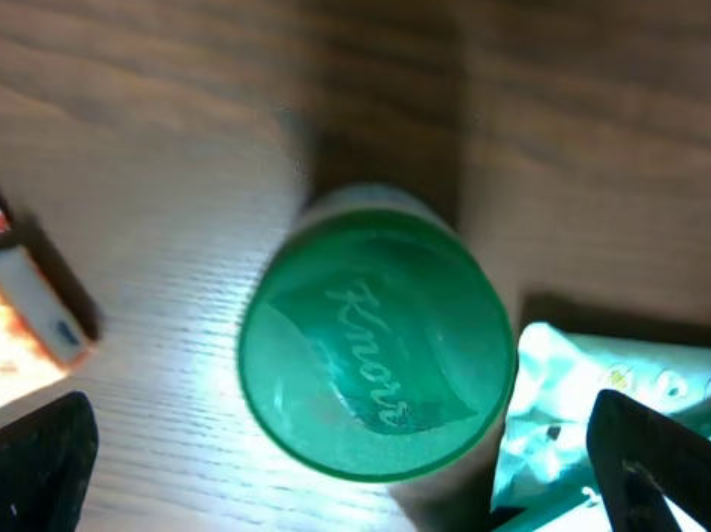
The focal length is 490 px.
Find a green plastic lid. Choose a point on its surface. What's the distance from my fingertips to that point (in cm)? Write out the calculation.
Where the fingertips would meet: at (334, 438), depth: about 9.5 cm
Green plastic lid: at (375, 349), depth: about 11.3 cm
Forward = object depth - fingertip depth = 11.3 - 9.5 = 1.8 cm
Right of the fingertips: about 0.9 cm
Down from the fingertips: about -1.4 cm
Distance = sqrt(forward^2 + right^2 + down^2) = sqrt(1.8^2 + 0.9^2 + (-1.4)^2) = 2.5 cm
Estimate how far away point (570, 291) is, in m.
0.193
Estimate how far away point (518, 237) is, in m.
0.189
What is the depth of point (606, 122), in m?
0.177
